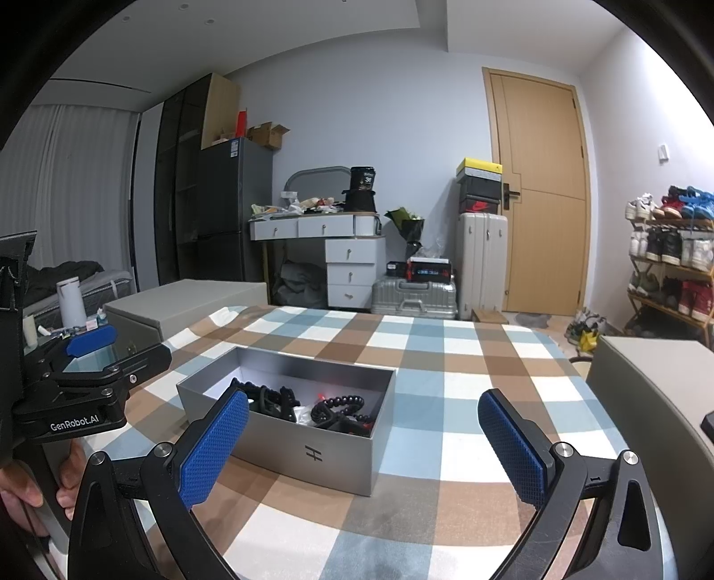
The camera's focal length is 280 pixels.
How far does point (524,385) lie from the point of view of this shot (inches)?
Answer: Estimated at 12.2 in.
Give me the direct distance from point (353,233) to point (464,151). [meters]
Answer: Roughly 1.122 m.
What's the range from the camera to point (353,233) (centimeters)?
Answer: 170.2 cm.
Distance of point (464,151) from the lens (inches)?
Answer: It's roughly 69.9 in from the lens.
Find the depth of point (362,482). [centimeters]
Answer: 16.8 cm from the camera.
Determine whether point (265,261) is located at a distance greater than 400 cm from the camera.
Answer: No.
